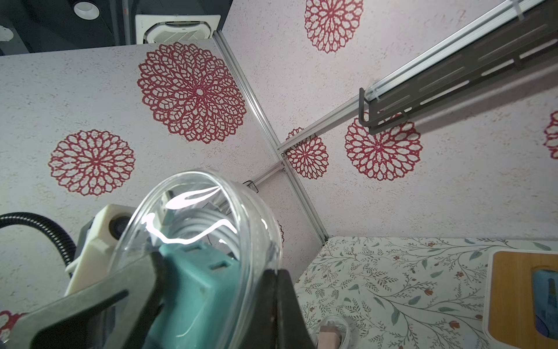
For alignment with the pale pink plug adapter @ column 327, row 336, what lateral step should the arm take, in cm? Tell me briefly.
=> Maybe 10.9 centimeters to the right.
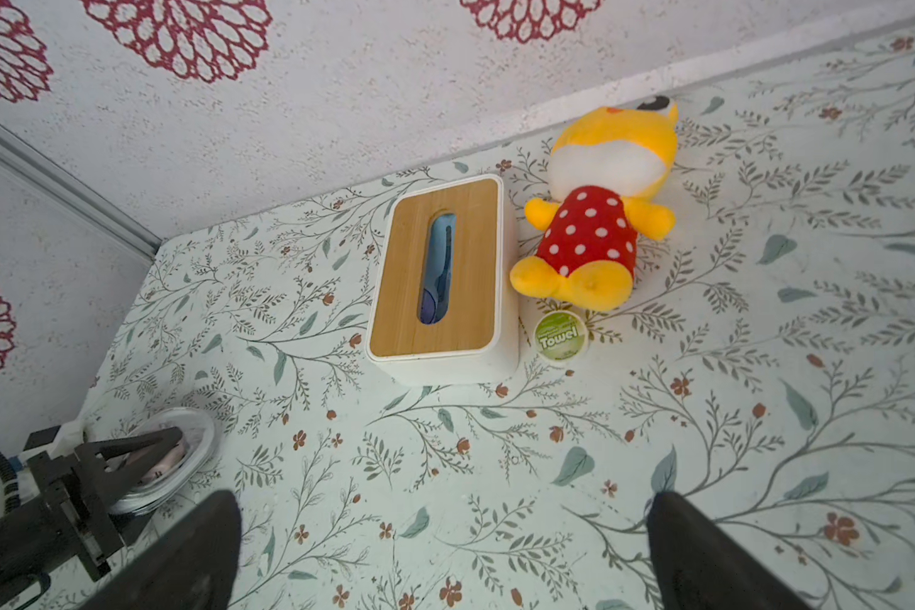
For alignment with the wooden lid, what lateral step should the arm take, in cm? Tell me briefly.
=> Maybe 1.1 centimeters to the left.
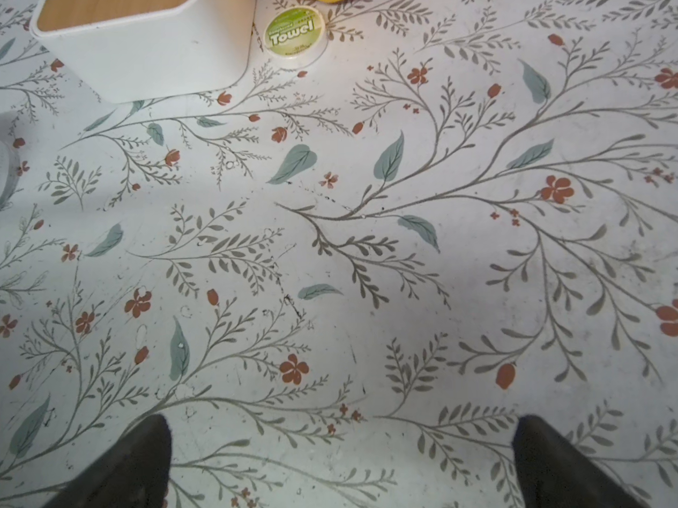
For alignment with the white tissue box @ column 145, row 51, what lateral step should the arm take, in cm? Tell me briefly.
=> Maybe 13.1 centimeters to the left.
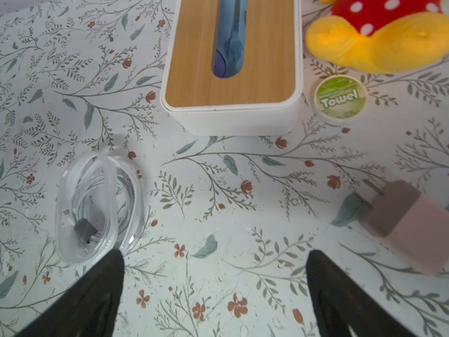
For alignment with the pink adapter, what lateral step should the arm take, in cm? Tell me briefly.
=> Maybe 13.6 centimeters to the right.
